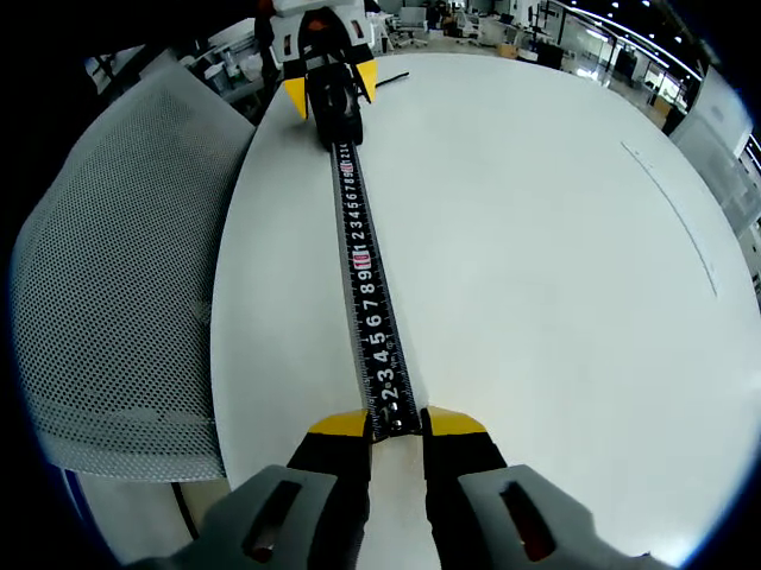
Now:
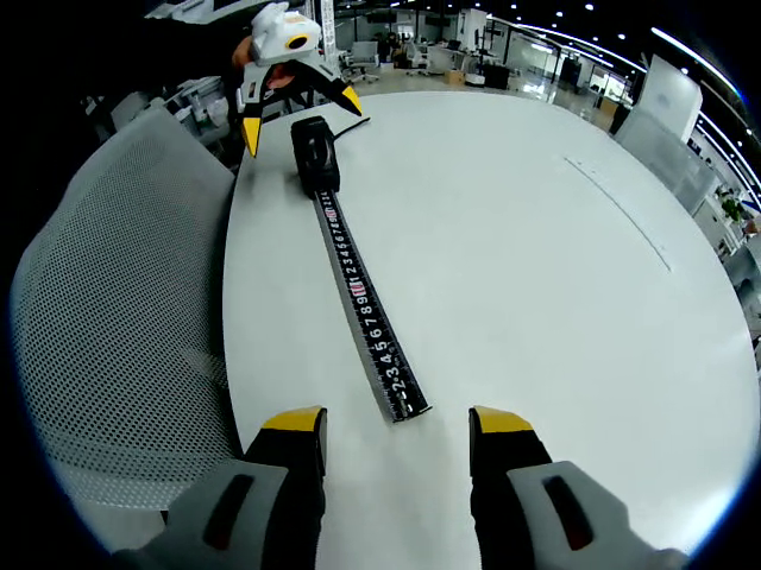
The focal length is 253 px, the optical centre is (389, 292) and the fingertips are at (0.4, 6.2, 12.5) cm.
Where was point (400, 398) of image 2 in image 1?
[387, 412]
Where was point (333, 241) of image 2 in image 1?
[342, 199]
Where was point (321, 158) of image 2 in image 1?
[339, 105]
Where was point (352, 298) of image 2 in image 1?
[352, 272]
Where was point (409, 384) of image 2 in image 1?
[403, 394]
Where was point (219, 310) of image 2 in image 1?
[213, 269]
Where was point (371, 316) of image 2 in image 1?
[372, 297]
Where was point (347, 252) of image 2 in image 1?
[358, 213]
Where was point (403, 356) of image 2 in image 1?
[402, 357]
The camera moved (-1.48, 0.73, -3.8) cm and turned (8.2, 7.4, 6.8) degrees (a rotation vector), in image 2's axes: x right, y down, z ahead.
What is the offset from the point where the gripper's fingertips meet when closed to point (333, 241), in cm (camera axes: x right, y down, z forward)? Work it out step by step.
Match in image 1: (342, 199)
Lens distortion: small
Corrected for the turn = (342, 199) rotated by (-8.2, -7.4, -6.8) degrees = (301, 244)
Parallax in x = 301 - 333 = -32 px
Pixels from centre = 301 - 389 = -88 px
Depth = (focal length * move right - pixels from centre * move ahead) / parallax = (253 * (-1.48) - (-88) * (-3.8)) / (-32) = (-374.44 - 334.4) / (-32) = -708.84 / (-32) = 22.2 cm
Right of the camera: about -5.1 cm
Down from the camera: about -4.6 cm
From the fingertips = (right, down, depth) - fingertips = (-5.1, -4.6, 22.2) - (0.4, 6.2, 12.5) = (-5.5, -10.8, 9.7) cm
Between the fingers? no
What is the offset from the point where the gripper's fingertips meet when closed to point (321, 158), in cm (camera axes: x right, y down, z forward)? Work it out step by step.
Match in image 1: (339, 105)
Lens distortion: too large to triangulate
Estimated depth: about 24.0 cm
Right of the camera: about -7.4 cm
Down from the camera: about -14.6 cm
From the fingertips = (right, down, depth) - fingertips = (-7.4, -14.6, 24.0) - (0.4, 6.2, 12.5) = (-7.8, -20.8, 11.5) cm
Between the fingers? no
